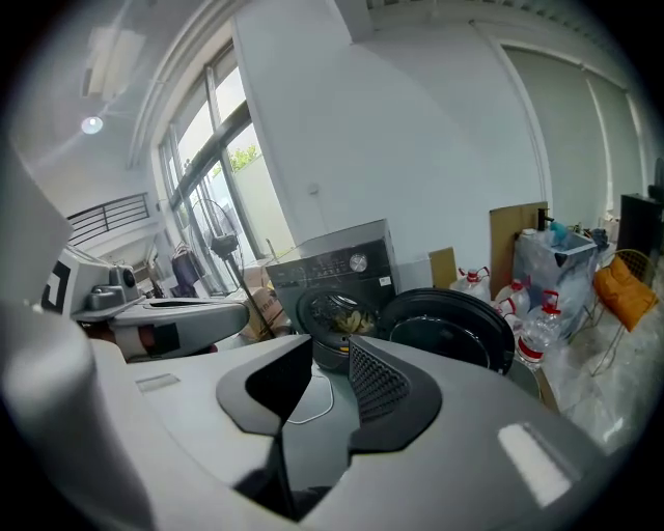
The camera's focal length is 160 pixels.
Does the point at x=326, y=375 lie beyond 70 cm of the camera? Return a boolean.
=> true
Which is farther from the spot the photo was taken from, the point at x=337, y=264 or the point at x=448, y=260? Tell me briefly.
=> The farther one is the point at x=448, y=260.
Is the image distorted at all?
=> Yes, it has a strong fisheye distortion with dark, rounded corners.
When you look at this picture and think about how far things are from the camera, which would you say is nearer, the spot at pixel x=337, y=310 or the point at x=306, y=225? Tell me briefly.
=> The spot at pixel x=337, y=310 is the nearer one.
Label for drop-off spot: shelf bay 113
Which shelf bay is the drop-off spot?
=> Bay 113
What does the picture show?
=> A gripper's view of a bright, white-walled room with a dark front-loading washing machine, a black round basin, plastic jugs and tall windows.
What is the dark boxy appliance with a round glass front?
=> It is a front-loading washing machine.
